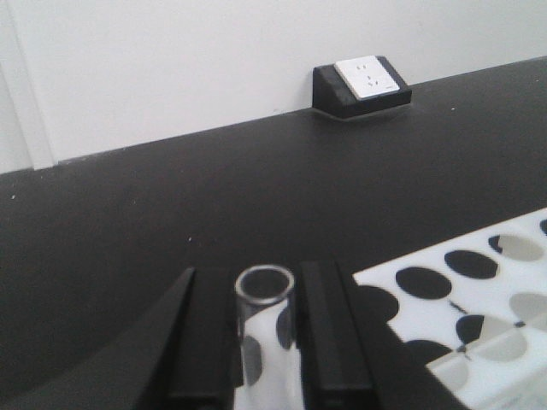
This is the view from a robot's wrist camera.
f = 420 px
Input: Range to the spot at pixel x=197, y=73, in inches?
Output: Looks like 24.2 inches.
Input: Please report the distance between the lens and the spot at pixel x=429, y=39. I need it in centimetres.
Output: Around 81.1 centimetres.
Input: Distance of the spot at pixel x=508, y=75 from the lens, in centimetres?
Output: I'd say 87.0 centimetres.
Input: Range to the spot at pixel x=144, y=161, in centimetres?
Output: The depth is 55.3 centimetres.
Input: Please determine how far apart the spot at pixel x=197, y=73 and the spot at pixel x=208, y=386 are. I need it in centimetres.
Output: Roughly 58.4 centimetres.
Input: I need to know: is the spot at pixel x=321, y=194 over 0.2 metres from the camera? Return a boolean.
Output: True
